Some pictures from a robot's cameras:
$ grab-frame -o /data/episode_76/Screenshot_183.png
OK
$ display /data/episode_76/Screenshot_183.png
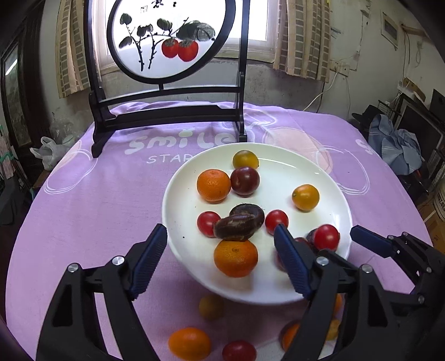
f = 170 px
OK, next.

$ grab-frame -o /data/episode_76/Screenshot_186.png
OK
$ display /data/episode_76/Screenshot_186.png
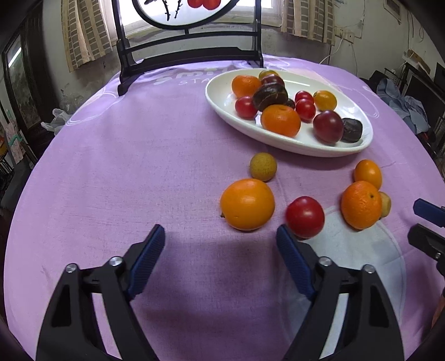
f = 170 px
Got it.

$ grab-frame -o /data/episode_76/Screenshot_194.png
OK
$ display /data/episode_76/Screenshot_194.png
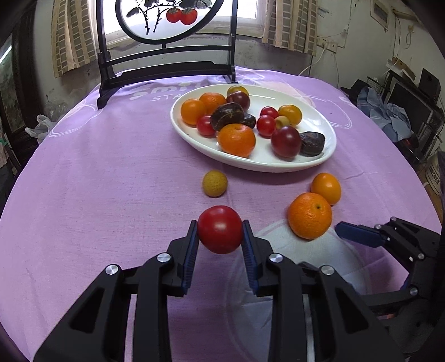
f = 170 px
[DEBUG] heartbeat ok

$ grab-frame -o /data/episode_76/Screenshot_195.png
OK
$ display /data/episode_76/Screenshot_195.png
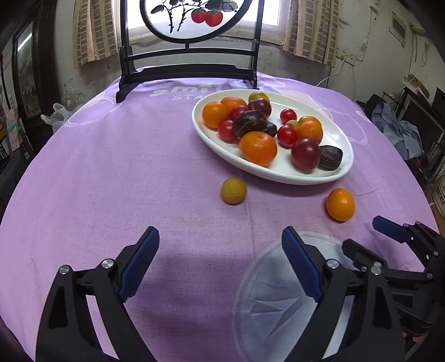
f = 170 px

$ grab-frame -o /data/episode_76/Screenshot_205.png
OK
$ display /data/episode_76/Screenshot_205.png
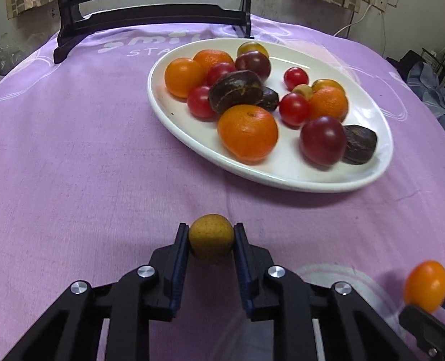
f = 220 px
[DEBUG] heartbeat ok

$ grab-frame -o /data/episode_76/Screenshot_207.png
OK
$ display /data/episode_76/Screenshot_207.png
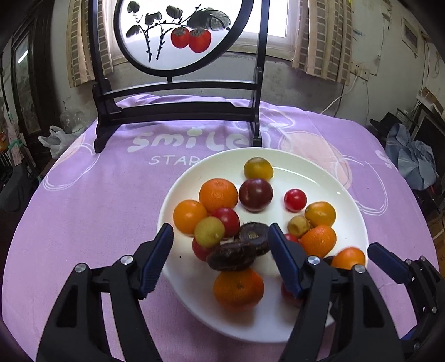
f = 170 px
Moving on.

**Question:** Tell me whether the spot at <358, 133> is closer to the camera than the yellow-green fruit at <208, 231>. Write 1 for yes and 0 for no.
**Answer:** 0

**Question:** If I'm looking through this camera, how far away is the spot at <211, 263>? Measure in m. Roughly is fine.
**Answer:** 0.13

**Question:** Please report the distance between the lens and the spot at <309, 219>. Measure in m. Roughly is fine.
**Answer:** 0.18

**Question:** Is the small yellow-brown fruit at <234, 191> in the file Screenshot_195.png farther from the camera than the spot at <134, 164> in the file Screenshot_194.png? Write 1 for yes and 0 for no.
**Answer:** 0

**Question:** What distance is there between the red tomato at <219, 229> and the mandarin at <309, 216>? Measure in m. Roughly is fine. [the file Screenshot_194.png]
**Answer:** 0.08

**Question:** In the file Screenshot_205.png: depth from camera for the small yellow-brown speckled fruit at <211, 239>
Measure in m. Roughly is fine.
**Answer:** 0.11

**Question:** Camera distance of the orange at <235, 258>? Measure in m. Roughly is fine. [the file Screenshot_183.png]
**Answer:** 0.15

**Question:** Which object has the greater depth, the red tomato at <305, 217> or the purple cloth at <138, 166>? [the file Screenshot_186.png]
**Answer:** purple cloth

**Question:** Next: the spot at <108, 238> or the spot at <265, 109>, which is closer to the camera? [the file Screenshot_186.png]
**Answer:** spot at <108, 238>

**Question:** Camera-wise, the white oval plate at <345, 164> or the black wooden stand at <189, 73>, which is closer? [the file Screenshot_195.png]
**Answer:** white oval plate

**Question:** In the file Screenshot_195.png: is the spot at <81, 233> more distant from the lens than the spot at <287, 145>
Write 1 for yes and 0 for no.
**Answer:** 0

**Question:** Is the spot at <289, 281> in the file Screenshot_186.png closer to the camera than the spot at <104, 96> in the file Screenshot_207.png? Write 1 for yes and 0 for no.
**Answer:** 1

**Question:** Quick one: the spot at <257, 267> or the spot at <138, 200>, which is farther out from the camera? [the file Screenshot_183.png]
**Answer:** spot at <138, 200>

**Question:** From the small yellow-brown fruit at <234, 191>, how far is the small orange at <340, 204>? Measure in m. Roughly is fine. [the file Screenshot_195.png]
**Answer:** 0.12

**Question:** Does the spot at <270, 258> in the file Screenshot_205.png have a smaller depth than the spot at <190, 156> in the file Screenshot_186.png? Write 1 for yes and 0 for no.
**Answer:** 1

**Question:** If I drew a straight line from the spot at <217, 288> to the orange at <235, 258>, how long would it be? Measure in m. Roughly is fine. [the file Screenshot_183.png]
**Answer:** 0.03

